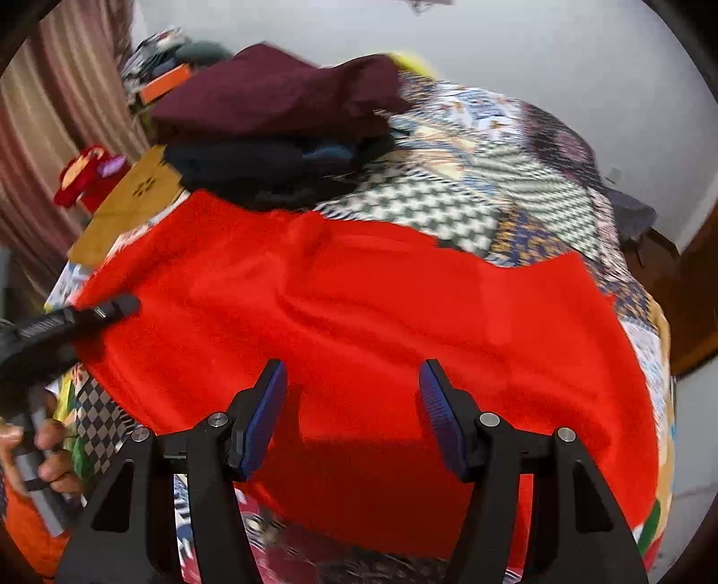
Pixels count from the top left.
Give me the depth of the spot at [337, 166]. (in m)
Approximately 0.274 m

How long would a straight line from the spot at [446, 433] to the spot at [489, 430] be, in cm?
Approximately 1.5 cm

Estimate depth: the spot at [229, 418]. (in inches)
Approximately 2.9 in

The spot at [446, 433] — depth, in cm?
Approximately 7.8 cm

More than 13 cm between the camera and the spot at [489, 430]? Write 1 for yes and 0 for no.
0

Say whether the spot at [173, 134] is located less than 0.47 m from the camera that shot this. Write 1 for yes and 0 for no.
1

